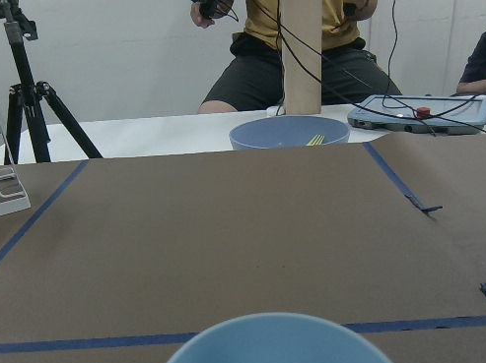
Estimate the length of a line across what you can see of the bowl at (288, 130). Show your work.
Real size ≈ 19.7 cm
Opposite edges: (229, 135), (348, 126)
Apparent size = √((348 - 229)² + (135 - 126)²) = 119 px
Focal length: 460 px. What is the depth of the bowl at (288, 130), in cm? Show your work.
Depth = focal length × real size / apparent size = 460 × 19.7 / 119 = 76.2 cm
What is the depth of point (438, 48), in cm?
233.0
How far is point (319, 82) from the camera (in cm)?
117.9
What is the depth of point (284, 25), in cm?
111.6
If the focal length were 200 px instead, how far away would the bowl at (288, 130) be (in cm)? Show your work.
Depth = focal length × real size / apparent size = 200 × 19.7 / 119 = 33.1 cm
